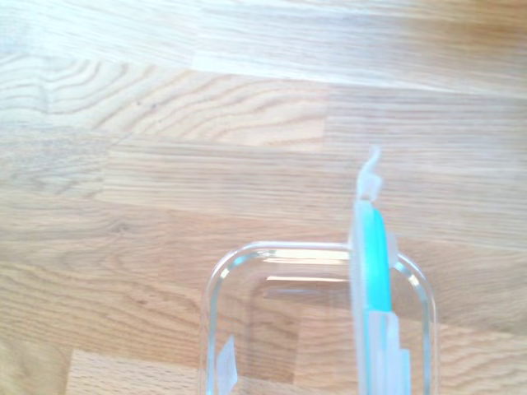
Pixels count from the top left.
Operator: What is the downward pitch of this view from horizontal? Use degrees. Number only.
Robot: 79
